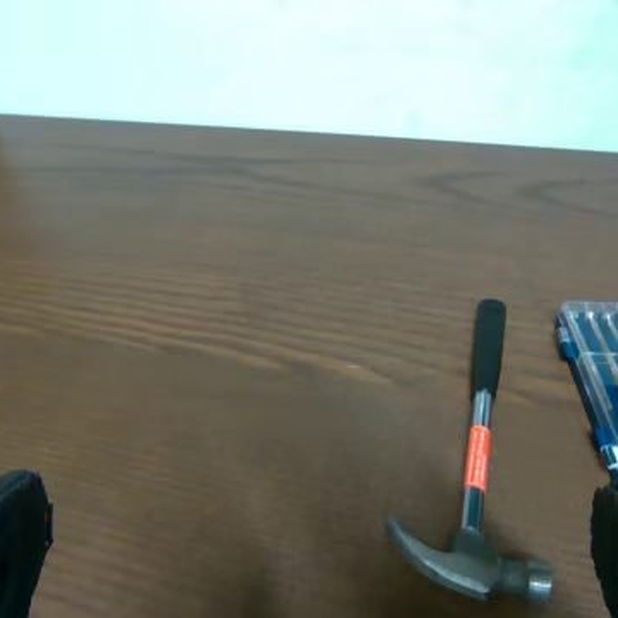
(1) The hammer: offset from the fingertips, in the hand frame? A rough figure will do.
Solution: right by 6cm, down by 11cm and forward by 8cm
